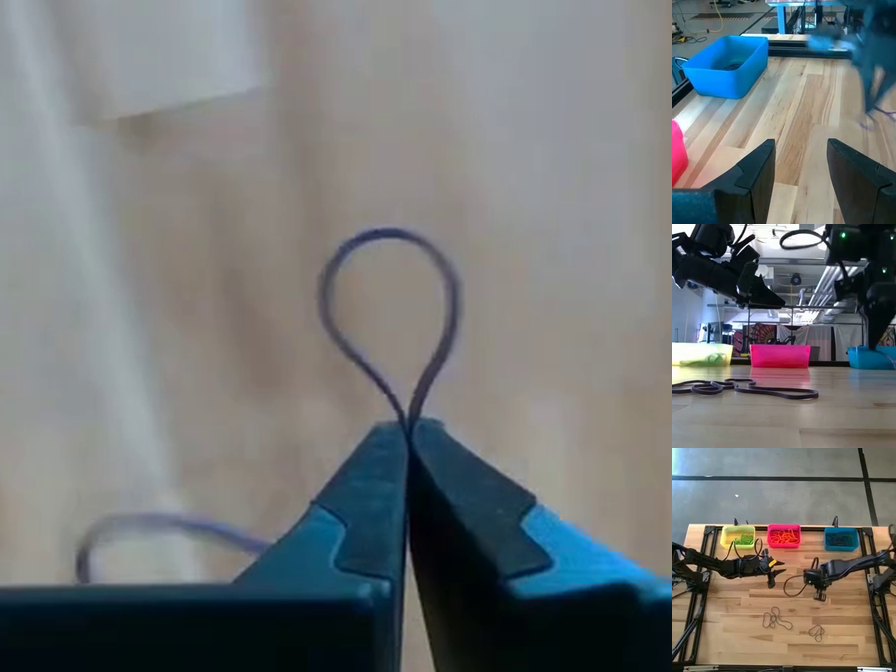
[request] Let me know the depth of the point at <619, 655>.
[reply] 3.9 cm.
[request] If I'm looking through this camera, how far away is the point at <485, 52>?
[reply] 14.3 cm.
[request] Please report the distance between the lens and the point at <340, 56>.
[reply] 14.3 cm.
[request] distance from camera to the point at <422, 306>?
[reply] 15.5 cm.
